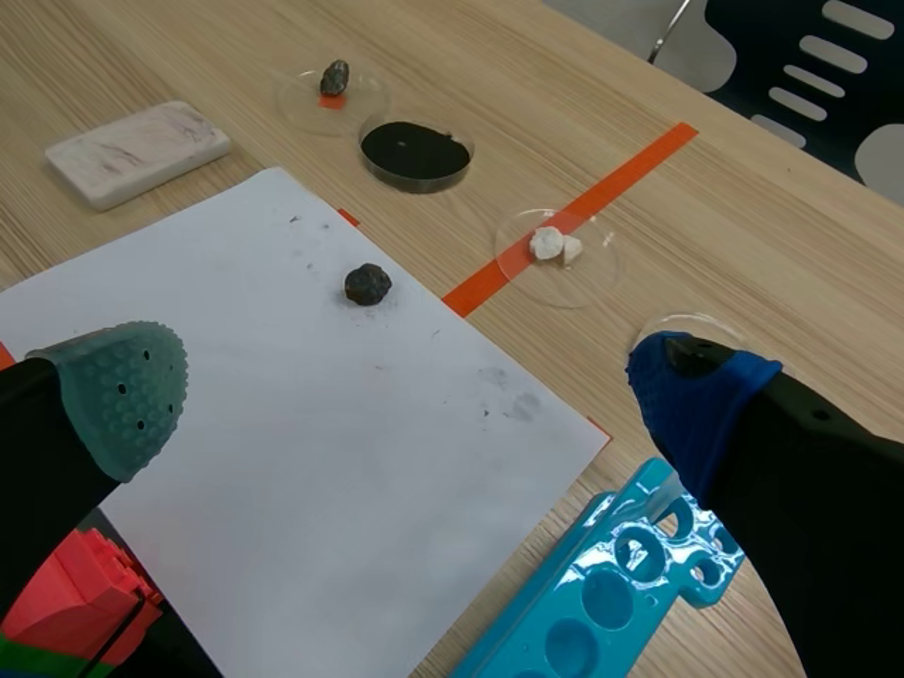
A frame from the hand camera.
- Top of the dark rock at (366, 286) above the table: 1.9 centimeters.
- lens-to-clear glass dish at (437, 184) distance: 40.8 centimeters.
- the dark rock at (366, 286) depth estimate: 33.4 centimeters.
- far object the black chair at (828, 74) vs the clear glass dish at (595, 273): The black chair.
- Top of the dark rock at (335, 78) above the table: 2.4 centimeters.
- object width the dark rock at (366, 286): 2.7 centimeters.
